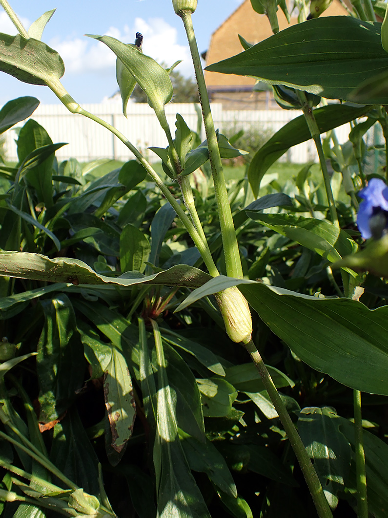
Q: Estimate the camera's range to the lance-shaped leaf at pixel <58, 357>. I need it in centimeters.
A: 47.5 centimeters
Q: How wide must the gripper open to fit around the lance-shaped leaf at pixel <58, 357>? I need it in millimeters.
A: 37 millimeters
